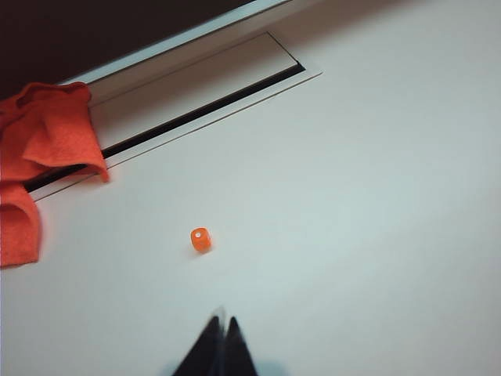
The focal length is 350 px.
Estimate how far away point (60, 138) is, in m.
0.325
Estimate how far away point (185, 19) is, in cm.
40.7
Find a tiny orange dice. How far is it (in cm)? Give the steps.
Position in the image: (201, 239)
Endpoints: (201, 227), (201, 253)
Apparent size = 253 - 227 = 26 px
Actual size ~ 2.0 cm
Distance from the camera = focal length * actual size / apparent size = 350 * 2.0 / 26 = 26.9 cm
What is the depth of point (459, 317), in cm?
20.2
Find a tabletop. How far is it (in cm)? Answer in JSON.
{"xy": [196, 113], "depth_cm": 35.2}
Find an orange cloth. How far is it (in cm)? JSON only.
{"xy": [47, 141], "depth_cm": 33.1}
